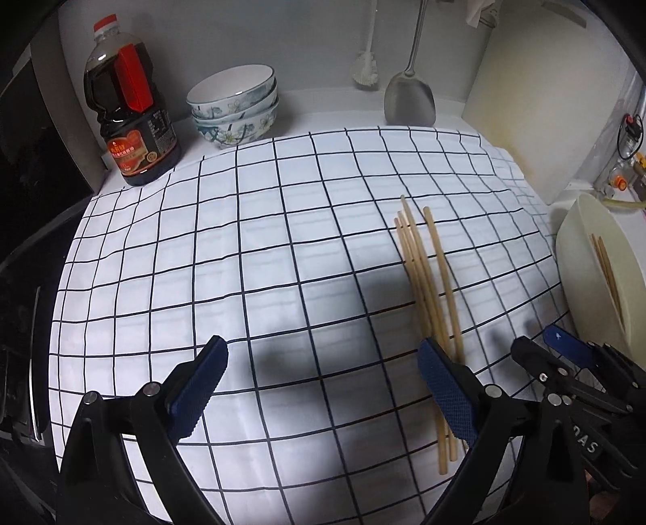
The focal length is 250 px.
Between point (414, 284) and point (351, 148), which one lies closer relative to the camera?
point (414, 284)

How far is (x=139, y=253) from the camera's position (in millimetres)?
211

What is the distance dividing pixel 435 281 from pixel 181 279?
0.758 feet

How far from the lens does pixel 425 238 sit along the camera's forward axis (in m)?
0.233

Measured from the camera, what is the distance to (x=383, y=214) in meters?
0.245

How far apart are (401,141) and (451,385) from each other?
0.315m

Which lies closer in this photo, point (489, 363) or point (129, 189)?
point (489, 363)

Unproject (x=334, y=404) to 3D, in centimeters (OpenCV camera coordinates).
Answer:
(0.8, 9.6, 15.7)

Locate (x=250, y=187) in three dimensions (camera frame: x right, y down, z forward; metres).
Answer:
(-0.080, -0.090, 0.254)

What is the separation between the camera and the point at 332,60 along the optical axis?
0.286 meters

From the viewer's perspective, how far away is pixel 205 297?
0.194 meters

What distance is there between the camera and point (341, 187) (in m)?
0.261

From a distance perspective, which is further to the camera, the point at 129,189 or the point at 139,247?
the point at 129,189

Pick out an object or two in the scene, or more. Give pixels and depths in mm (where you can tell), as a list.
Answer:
- dark sauce bottle (129, 109)
- hanging metal spatula (410, 97): 284 mm
- dark grid (283, 242): 223 mm

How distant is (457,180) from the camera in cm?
28.3

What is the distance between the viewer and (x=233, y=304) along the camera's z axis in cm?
19.2

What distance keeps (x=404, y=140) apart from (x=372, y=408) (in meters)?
0.322

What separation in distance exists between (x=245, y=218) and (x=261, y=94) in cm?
15.0
